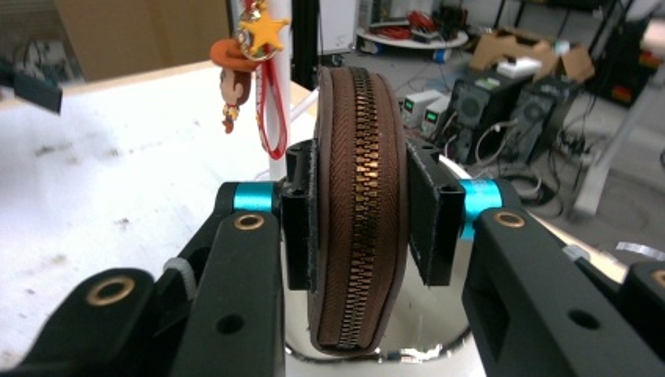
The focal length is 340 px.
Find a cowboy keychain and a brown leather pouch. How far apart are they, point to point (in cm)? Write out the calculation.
Cowboy keychain: pixel (259, 46), depth ≈ 20.7 cm
Brown leather pouch: pixel (363, 226), depth ≈ 9.4 cm
Difference across the image ≈ 11.0 cm
Depth difference = 20.7 - 9.4 = 11.3 cm
Straight-line distance = √(difference across the image² + depth difference²) = √(11.0² + 11.3²) = 15.8 cm
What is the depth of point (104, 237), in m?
0.27
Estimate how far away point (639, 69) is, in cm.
197.0
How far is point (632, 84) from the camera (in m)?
2.01
